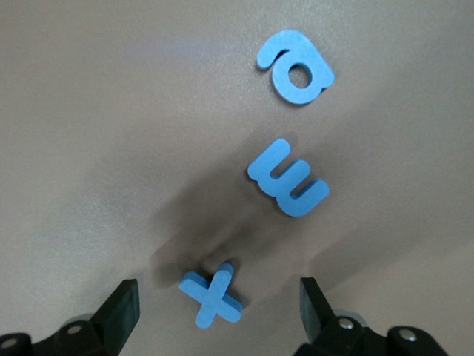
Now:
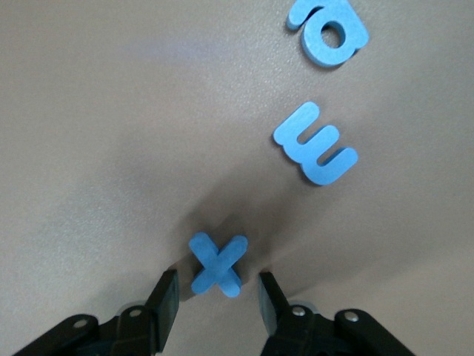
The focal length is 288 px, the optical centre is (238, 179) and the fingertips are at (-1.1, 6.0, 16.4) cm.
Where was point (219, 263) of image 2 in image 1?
[212, 296]
